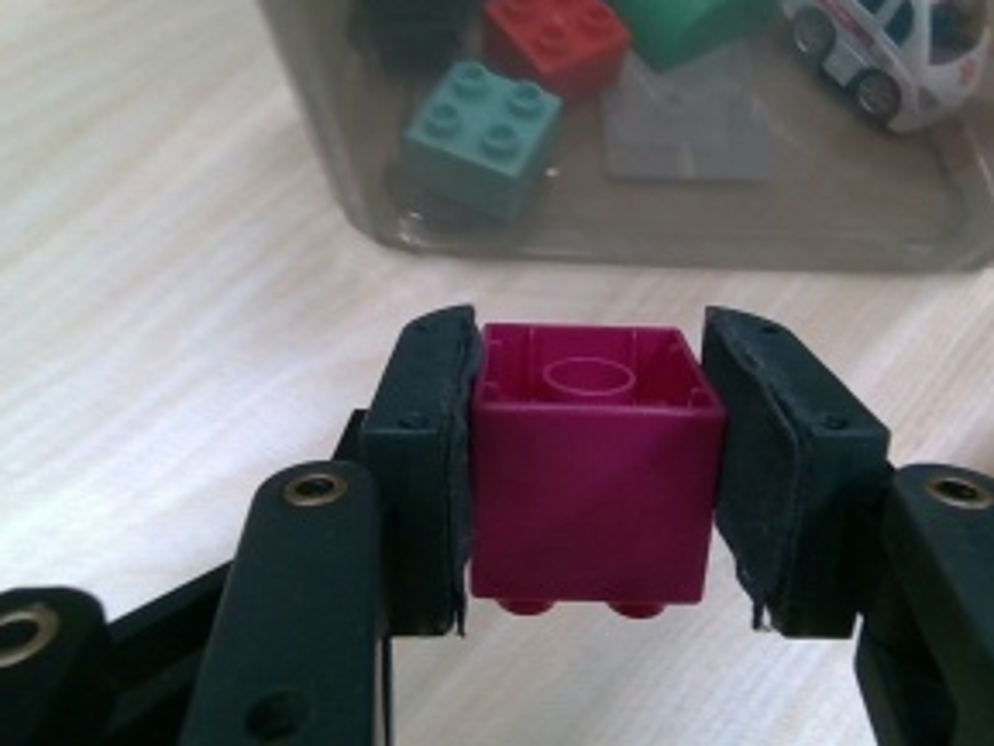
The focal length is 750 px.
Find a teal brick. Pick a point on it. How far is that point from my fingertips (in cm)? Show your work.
Where the fingertips would meet: at (589, 383), depth ≈ 11.4 cm
Teal brick: at (486, 128), depth ≈ 15.5 cm
Ahead = object depth − fingertip depth = 15.5 − 11.4 = 4.1 cm
Right of the fingertips ≈ -1.8 cm
Down from the fingertips ≈ -5.0 cm
Distance = √(ahead² + right² + down²) = √(4.1² + (-1.8)² + (-5.0)²) = 6.7 cm
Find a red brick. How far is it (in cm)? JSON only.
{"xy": [558, 29], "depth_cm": 12.9}
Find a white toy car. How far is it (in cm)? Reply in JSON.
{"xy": [899, 12], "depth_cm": 12.3}
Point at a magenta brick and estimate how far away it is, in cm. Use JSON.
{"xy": [589, 472], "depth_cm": 9.0}
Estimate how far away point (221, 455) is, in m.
0.176
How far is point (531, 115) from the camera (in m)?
0.151
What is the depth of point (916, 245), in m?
0.197
